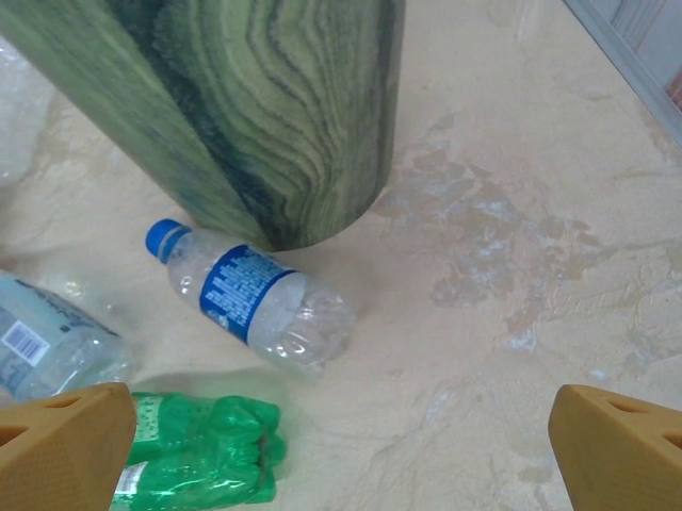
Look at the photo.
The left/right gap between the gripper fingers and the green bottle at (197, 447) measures 8.1 cm to the left.
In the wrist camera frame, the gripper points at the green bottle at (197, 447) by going down.
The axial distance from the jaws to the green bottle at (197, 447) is 9.1 cm.
